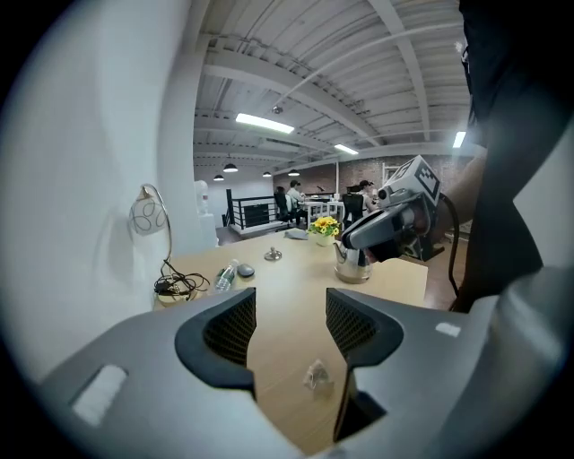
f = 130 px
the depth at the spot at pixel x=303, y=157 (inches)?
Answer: 206
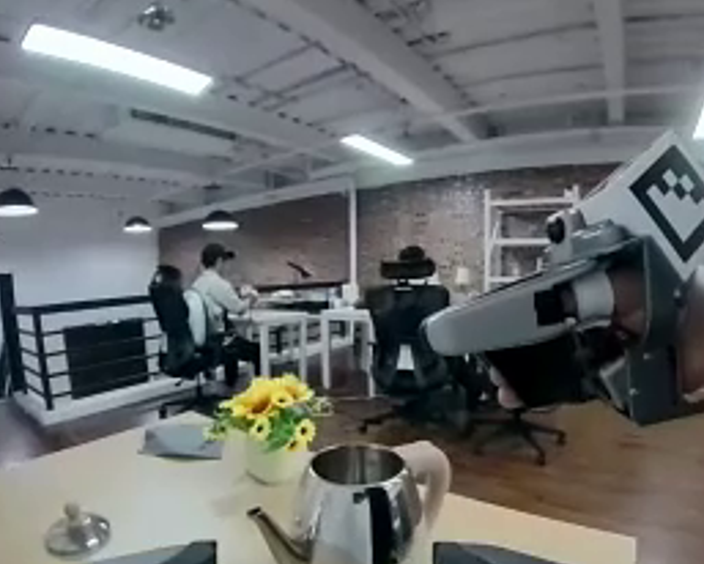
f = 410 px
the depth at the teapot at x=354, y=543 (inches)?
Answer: 13
